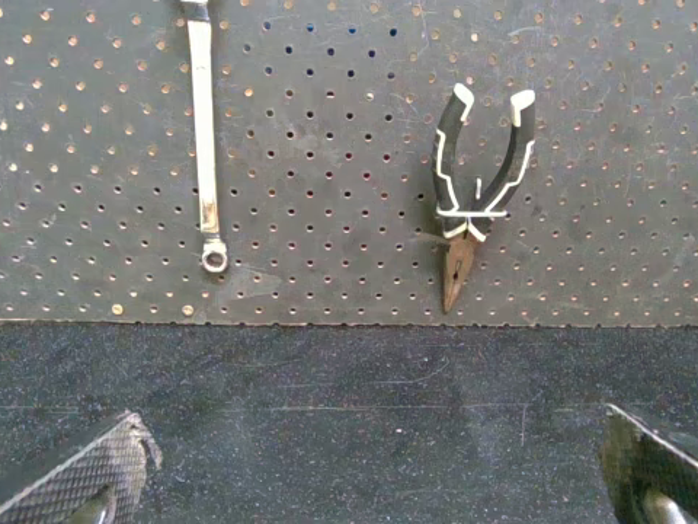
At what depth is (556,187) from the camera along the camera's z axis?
0.33 metres

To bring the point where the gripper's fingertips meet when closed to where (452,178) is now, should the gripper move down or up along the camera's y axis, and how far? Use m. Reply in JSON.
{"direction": "up", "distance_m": 0.094}

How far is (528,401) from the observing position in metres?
0.31

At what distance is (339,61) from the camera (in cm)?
29.5

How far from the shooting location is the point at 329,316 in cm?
36.4

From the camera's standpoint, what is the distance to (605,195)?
0.33 meters

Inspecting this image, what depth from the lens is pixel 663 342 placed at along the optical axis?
363 mm

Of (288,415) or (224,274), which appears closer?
(288,415)

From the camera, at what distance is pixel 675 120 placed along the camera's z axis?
1.034ft

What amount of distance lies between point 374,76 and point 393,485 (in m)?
0.24

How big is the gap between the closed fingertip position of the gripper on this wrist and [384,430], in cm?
19.8

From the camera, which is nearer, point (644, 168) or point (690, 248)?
point (644, 168)

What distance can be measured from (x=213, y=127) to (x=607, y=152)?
267mm

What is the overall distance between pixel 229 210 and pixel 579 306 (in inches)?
10.93

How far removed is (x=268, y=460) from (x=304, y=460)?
2.0 cm

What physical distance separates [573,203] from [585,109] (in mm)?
64

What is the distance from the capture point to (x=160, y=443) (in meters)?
0.27

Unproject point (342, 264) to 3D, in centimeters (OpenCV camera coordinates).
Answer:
(-0.5, 0.2, 34.8)

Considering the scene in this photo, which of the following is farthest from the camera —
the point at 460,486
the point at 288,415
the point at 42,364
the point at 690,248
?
the point at 690,248

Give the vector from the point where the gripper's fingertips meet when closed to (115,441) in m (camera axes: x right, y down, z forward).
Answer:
(-0.047, -0.002, -0.006)

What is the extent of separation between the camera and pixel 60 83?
0.971ft

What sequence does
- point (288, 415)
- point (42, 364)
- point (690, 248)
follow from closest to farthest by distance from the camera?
point (288, 415)
point (42, 364)
point (690, 248)

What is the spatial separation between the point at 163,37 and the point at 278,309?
19.6 cm

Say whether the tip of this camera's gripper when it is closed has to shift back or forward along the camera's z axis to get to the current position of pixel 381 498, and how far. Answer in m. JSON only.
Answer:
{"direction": "forward", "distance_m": 0.147}

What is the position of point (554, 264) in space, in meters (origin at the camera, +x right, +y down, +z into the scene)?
(0.156, 0.002, 0.353)

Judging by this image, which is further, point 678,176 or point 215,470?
point 678,176

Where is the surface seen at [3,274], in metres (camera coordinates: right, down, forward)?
(-0.249, 0.009, 0.343)
